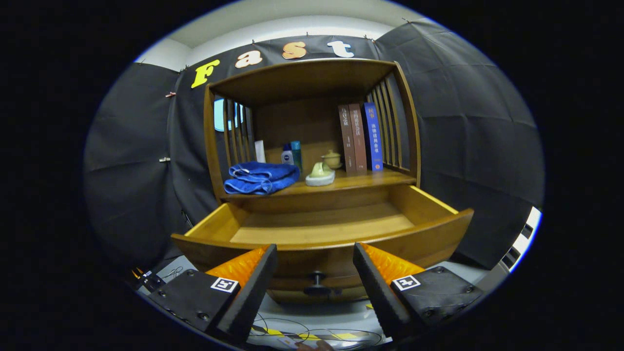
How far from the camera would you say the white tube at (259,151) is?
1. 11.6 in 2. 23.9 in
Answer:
2. 23.9 in
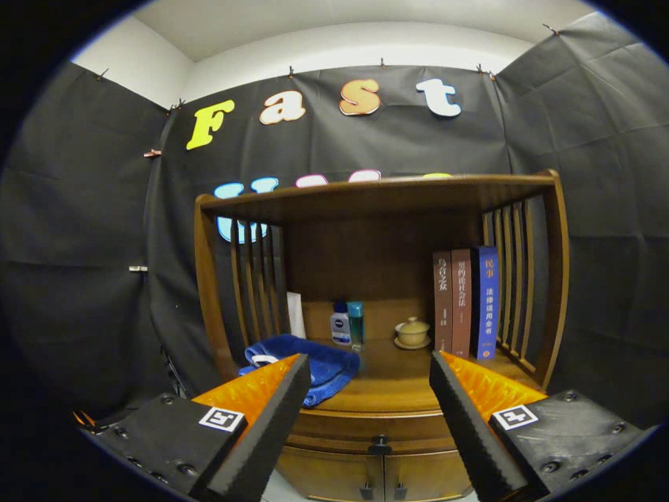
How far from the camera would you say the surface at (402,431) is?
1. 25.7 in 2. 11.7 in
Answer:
2. 11.7 in
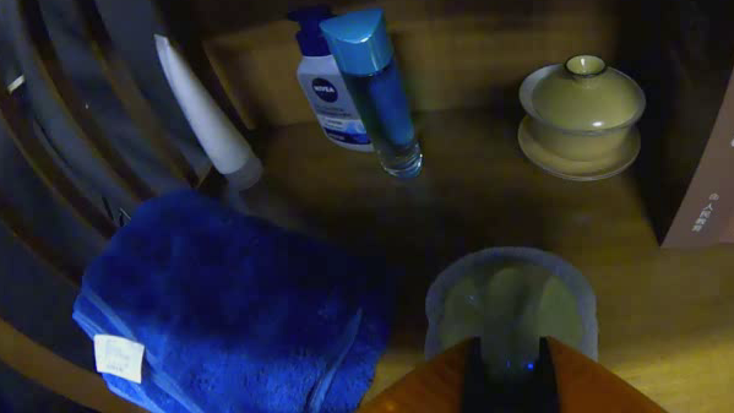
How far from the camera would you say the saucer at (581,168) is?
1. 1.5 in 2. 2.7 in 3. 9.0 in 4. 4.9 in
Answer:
3. 9.0 in
